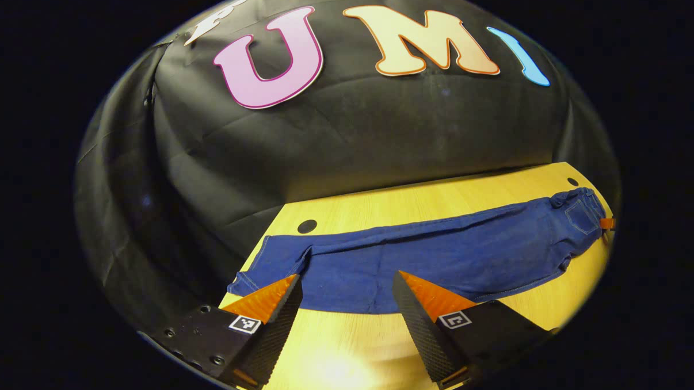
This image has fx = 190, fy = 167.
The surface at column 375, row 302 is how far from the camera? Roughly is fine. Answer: 8 inches
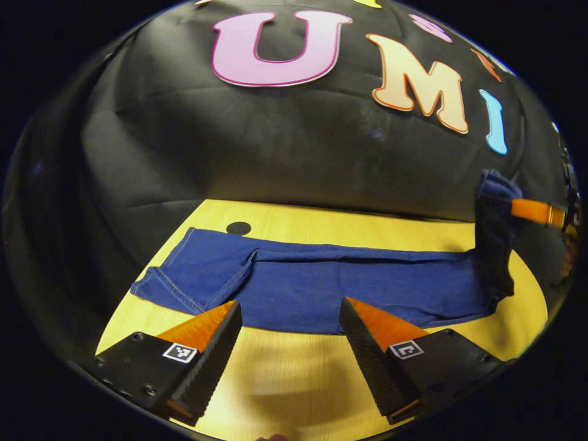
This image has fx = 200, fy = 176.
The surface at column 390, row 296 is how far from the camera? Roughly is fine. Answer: 10 inches
